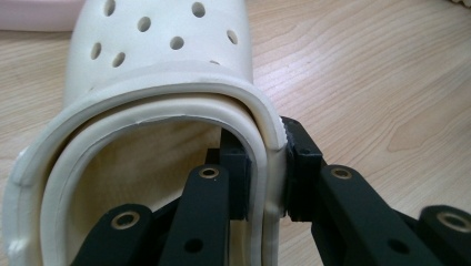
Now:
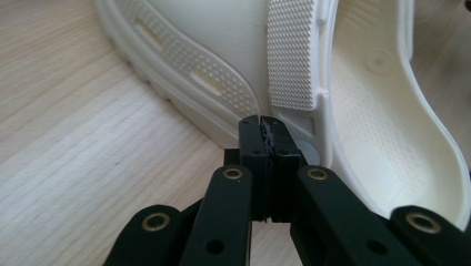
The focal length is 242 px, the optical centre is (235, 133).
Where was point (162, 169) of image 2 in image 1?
hidden
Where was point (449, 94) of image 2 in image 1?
out of view
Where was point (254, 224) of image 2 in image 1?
hidden
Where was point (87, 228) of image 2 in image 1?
hidden
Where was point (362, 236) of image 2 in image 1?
on the gripper
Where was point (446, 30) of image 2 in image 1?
out of view
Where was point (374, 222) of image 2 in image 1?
on the gripper
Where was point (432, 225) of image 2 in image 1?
on the gripper
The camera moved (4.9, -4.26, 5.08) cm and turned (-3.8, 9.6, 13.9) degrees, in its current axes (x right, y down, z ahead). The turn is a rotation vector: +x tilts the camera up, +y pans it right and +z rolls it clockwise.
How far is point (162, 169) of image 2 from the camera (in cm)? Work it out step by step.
Match in image 1: hidden, so can't triangulate
Depth ≈ 13.5 cm
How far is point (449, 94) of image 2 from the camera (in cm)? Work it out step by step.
Match in image 1: out of view, so can't triangulate
Depth ≈ 22.7 cm
